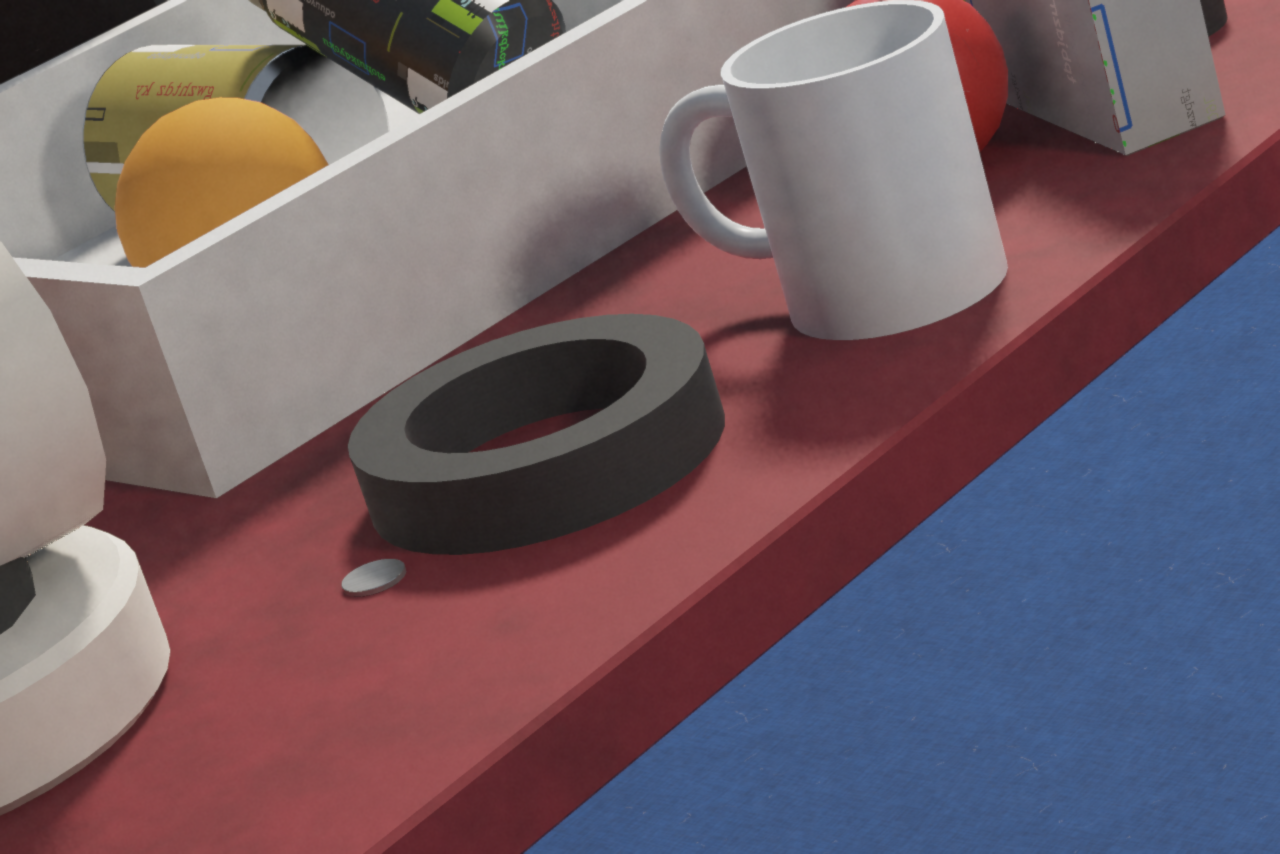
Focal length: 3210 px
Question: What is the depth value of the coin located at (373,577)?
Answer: About 92.7 centimetres.

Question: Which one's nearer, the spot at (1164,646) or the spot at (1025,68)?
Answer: Pretty sure it's the spot at (1025,68).

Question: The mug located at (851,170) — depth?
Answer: That's 97.0 centimetres.

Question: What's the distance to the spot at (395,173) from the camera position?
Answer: About 106.6 centimetres.

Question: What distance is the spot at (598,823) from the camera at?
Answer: That's 234.4 centimetres.

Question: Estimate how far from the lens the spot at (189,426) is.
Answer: Close to 101.7 centimetres.

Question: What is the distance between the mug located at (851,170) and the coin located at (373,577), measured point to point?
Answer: Roughly 19.1 centimetres in a straight line.

